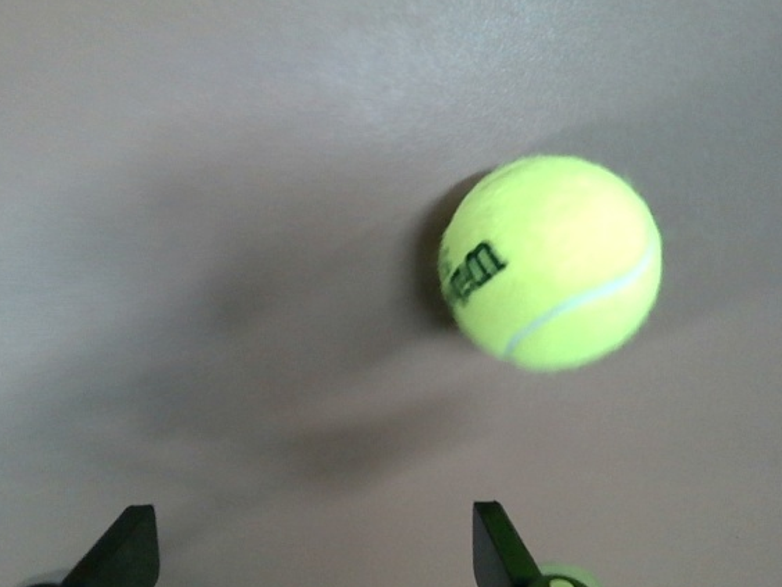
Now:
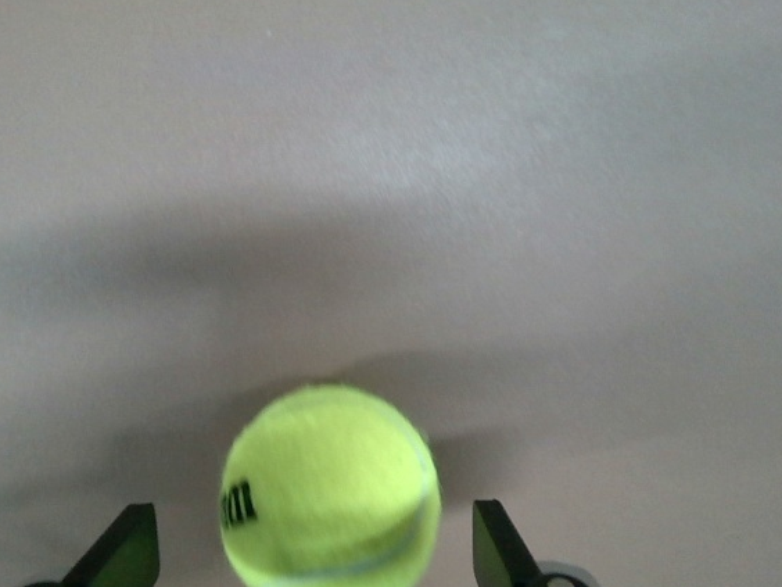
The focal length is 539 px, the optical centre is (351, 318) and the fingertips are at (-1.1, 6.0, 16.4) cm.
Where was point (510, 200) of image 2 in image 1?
out of view
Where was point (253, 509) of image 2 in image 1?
[501, 261]
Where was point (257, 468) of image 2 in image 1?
[497, 225]
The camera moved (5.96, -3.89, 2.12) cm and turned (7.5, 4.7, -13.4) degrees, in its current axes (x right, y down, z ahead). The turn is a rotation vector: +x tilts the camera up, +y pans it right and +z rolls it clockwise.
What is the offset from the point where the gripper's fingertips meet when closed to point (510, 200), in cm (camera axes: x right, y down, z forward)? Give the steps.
Match in image 1: out of view, so can't triangulate
Estimated depth ≈ 17.9 cm
Right of the camera = (x - centre x) · depth / focal length = (510 - 351) · 17.9 / 539 = 5.3 cm
Down from the camera = (y - centre y) · depth / focal length = (200 - 318) · 17.9 / 539 = -3.9 cm
From the fingertips = (right, down, depth) - fingertips = (5.3, -3.9, 17.9) - (-1.1, 6.0, 16.4) = (6.4, -9.9, 1.5) cm
Between the fingers? no
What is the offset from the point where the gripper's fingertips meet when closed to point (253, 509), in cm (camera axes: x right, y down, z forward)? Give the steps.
Match in image 1: (501, 261)
Lens distortion: small
Corrected for the turn = (501, 261) rotated by (-7.5, -4.7, 13.4) degrees = (455, 362)
Parallax in x = 455 - 253 = 202 px
Pixels from centre = 455 - 351 = 104 px
Depth = (focal length · move right - pixels from centre · move ahead) / parallax = (539 · 5.96 - 104 · 2.12) / 202 = (3212.44 - 220.48) / 202 = 2991.96 / 202 = 14.8 cm
Right of the camera = (x - centre x) · depth / focal length = (253 - 351) · 14.8 / 539 = -2.7 cm
Down from the camera = (y - centre y) · depth / focal length = (509 - 318) · 14.8 / 539 = 5.2 cm
From the fingertips = (right, down, depth) - fingertips = (-2.7, 5.2, 14.8) - (-1.1, 6.0, 16.4) = (-1.6, -0.8, -1.6) cm
Between the fingers? yes
